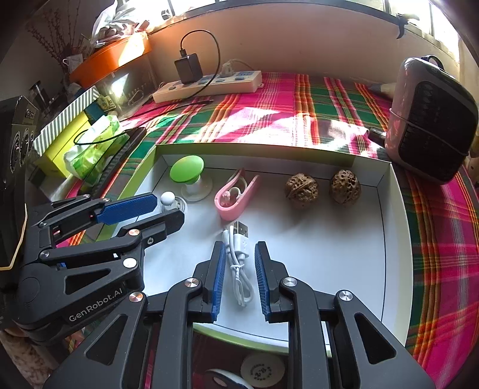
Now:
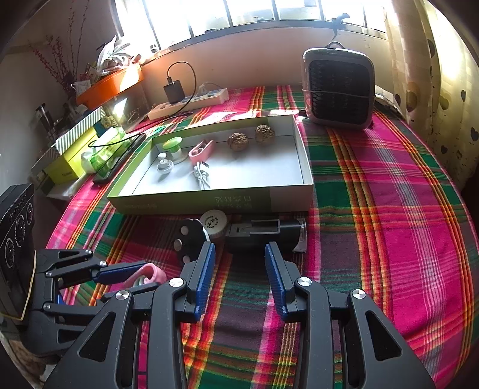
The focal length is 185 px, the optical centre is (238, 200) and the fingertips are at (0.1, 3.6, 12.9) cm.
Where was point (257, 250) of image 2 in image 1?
out of view
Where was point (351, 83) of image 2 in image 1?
[454, 128]
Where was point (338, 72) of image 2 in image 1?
[444, 107]
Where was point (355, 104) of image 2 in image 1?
[449, 158]
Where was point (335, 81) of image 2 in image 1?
[438, 117]
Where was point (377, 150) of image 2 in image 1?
[452, 222]
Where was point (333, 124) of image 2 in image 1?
[416, 172]
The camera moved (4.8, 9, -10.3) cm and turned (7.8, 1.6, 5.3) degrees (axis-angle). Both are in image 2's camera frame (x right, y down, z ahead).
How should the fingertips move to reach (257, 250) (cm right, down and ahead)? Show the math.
Same point in image 1: out of view, so can't triangulate
Depth ≈ 14.2 cm
Right of the camera ≈ 1.5 cm
Down from the camera ≈ 4.0 cm
From the fingertips = (right, down, depth) − fingertips = (1.5, 4.0, 14.2) − (0.1, 3.6, 12.9) = (1.4, 0.4, 1.3) cm
Between the fingers? maybe
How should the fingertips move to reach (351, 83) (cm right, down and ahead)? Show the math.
Same point in image 1: (454, 128)
Lens distortion: too large to triangulate
Depth ≈ 18.6 cm
Right of the camera ≈ 16.2 cm
Down from the camera ≈ -16.7 cm
From the fingertips = (right, down, depth) − fingertips = (16.2, -16.7, 18.6) − (0.1, 3.6, 12.9) = (16.1, -20.3, 5.7) cm
Between the fingers? no
